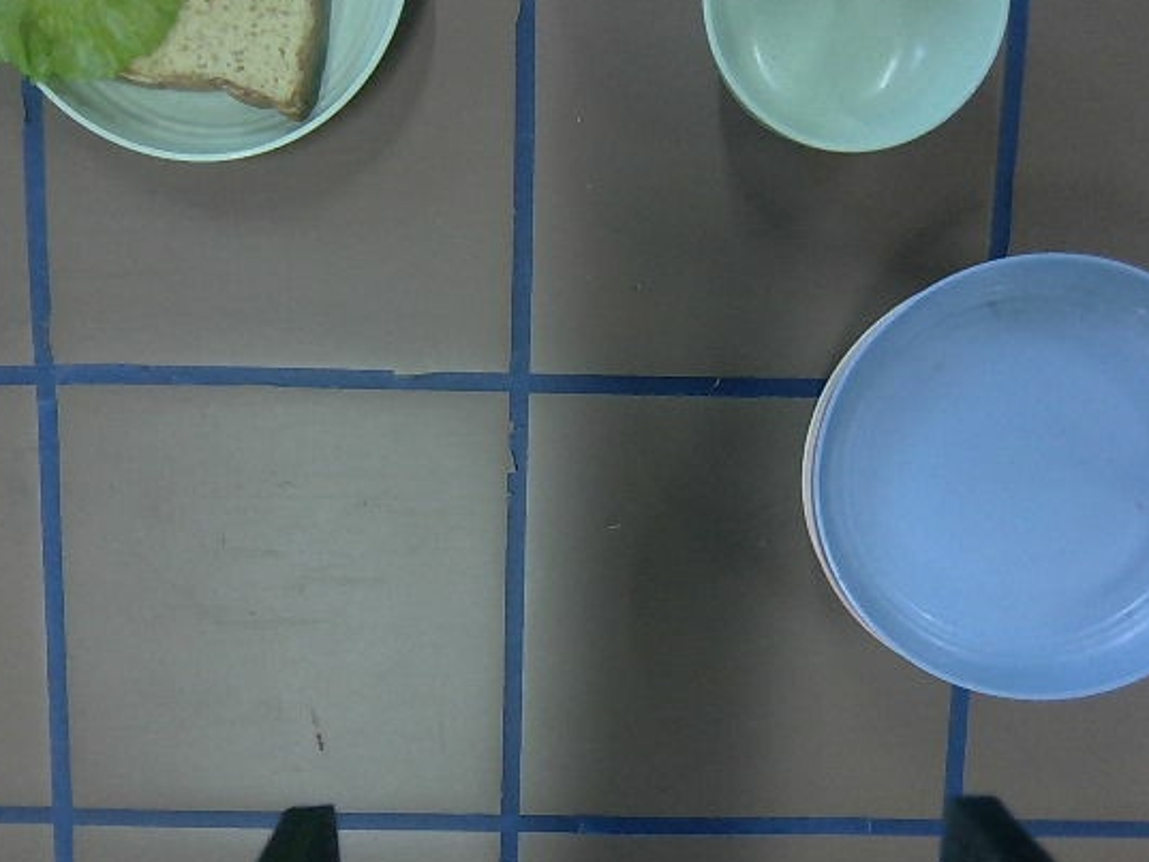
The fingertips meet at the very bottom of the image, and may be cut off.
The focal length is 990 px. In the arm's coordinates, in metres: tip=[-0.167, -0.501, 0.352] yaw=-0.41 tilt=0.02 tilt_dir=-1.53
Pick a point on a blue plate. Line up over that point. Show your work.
Blue plate: pixel (1019, 454)
Where the gripper would land: (575, 491)
Error right in the picture ≈ 0.230 m
Error up in the picture ≈ 0.017 m
Picture right, in the arm's axes = (cos(yaw), sin(yaw)) = (cos(-0.41), sin(-0.41)) = (0.917, -0.399)
Picture up, in the arm's axes = (-sin(yaw), cos(yaw)) = (0.399, 0.917)
Move = error right · picture right + error up · picture up = 0.230 · (0.917, -0.399) + 0.017 · (0.399, 0.917) = (0.218, -0.076) m
New position = tip + move = (-0.167, -0.501) + (0.218, -0.076) = (0.051, -0.577) m
Length of the move = √(0.218² + (-0.076)²) = 0.231 m
Lined up before the move (within 0.02 m)? 0.231 ≥ 0.02, so no
